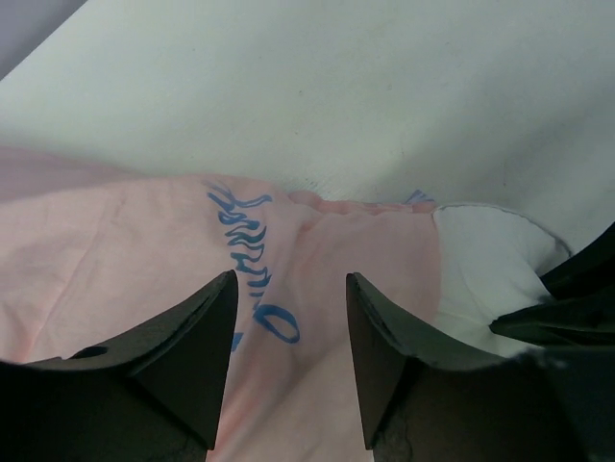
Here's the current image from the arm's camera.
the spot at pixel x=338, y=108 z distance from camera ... 36.4 cm
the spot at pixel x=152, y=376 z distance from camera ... 6.7 cm
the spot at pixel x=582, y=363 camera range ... 3.2 cm
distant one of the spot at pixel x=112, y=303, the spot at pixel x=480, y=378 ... the spot at pixel x=112, y=303
